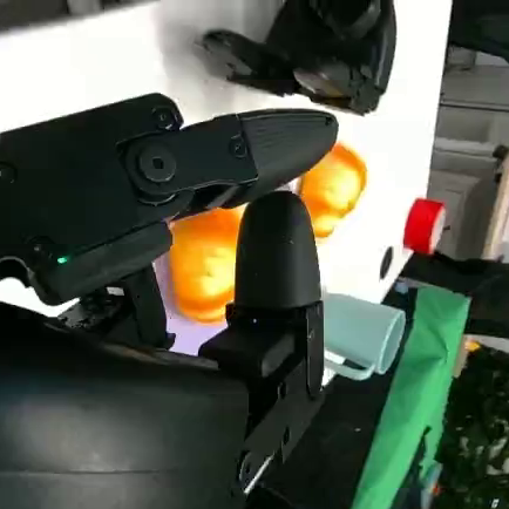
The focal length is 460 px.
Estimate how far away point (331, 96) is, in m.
0.255
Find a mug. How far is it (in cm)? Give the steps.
Location: (362, 328)
Endpoints: (348, 376), (367, 301)
Span in pixels = √((367 - 348)² + (376 - 301)²) = 77 px
Physical span ≈ 9.1 cm
Distance = focal length · physical span / span in pixels = 460 · 9.1 / 77 = 54.4 cm
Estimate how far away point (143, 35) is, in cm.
23.8
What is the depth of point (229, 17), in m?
0.287
